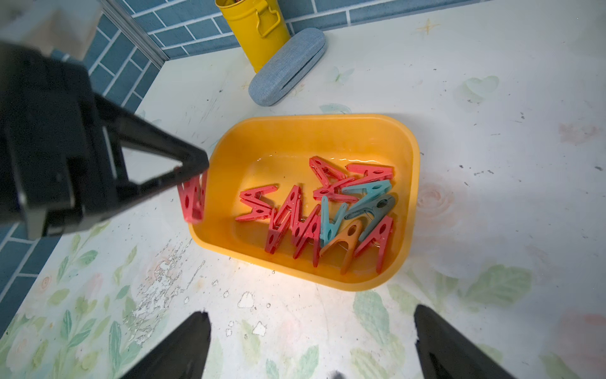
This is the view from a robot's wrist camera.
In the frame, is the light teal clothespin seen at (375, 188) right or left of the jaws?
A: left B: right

B

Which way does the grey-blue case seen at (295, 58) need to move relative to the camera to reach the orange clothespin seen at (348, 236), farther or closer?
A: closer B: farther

A

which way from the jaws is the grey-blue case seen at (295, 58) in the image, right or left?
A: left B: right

A

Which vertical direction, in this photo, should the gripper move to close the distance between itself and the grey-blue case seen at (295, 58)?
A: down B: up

B

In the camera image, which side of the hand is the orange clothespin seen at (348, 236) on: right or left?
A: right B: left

A

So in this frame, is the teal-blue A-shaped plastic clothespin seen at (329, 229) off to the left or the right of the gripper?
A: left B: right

B

